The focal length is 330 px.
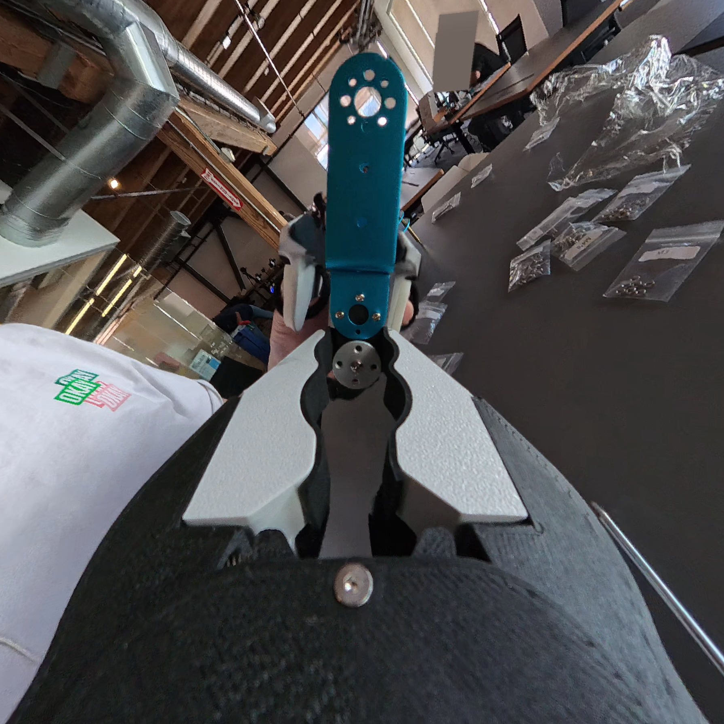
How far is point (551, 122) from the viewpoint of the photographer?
1.699 ft

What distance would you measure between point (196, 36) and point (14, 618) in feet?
16.582

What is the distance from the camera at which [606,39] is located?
2.165m

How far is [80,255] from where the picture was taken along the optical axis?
3046mm

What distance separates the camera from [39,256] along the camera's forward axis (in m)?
2.645

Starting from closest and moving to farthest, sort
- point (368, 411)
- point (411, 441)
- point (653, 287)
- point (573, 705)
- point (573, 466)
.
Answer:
point (573, 705) → point (411, 441) → point (573, 466) → point (653, 287) → point (368, 411)

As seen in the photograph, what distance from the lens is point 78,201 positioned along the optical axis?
261.9cm

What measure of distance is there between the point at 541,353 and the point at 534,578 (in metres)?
0.220

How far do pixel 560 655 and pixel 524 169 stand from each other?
23.24 inches

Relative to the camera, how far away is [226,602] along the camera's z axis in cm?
4.8

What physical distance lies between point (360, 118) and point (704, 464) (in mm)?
197

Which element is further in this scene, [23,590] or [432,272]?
[432,272]

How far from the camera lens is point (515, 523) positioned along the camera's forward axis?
63mm

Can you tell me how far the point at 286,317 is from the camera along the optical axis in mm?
193

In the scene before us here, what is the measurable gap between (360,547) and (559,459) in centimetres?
15.2

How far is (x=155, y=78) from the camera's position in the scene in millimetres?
2232

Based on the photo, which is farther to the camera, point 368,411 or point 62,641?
point 368,411

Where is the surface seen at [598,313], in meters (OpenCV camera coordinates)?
(0.167, -0.034, 0.230)

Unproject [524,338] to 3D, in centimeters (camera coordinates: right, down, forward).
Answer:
(13.2, -1.9, 26.5)

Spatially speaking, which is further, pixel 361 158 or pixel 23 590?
pixel 23 590

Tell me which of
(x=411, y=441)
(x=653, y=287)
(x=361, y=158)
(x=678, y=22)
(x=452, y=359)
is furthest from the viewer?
(x=678, y=22)

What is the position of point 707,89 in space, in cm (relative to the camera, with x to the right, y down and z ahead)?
(31.5, -24.9, 29.7)

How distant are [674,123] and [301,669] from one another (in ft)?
1.530
